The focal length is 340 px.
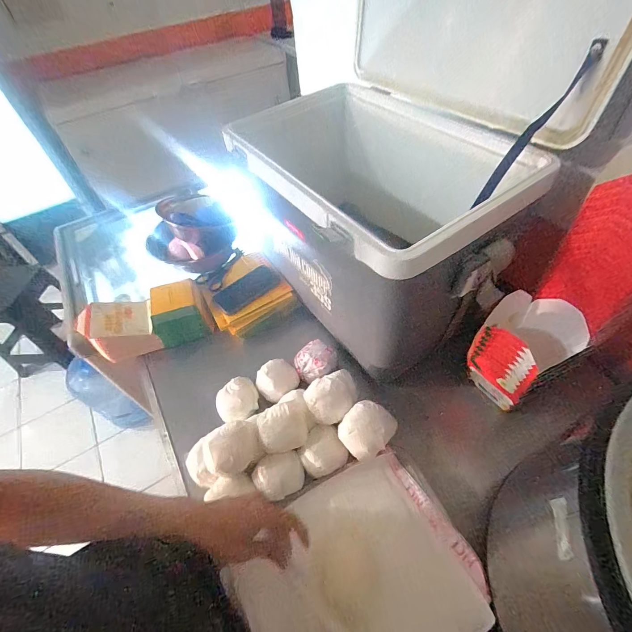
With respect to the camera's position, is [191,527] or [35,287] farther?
[35,287]

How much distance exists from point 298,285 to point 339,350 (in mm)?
173

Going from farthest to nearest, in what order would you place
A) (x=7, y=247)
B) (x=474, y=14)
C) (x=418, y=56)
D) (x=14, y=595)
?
(x=7, y=247), (x=418, y=56), (x=474, y=14), (x=14, y=595)

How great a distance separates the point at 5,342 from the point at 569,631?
6.550 feet

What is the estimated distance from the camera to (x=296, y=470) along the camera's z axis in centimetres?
53.4

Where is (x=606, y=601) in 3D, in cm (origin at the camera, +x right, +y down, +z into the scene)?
(31.9, 31.5, 36.9)

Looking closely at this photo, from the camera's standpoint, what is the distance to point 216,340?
74.6 centimetres

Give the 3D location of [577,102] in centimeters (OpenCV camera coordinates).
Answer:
(32.7, -26.7, 41.9)

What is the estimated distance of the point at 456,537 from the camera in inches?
18.68

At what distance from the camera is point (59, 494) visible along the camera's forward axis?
1.272 ft

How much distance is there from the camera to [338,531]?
495mm

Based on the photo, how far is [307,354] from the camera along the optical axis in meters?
0.644

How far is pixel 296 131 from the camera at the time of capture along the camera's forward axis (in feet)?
2.382

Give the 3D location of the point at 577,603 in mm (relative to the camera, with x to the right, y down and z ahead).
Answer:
(298, 327, 382)

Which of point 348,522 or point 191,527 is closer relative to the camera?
point 191,527

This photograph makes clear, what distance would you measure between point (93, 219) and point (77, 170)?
1.160 m

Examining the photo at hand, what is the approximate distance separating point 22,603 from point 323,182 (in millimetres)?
899

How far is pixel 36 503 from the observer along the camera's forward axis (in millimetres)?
377

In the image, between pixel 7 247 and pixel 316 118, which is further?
pixel 7 247

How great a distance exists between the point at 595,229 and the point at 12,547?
2.501 ft

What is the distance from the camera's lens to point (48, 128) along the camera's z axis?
1.808m

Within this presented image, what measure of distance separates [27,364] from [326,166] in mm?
1668

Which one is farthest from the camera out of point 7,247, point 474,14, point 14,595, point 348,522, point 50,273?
point 7,247
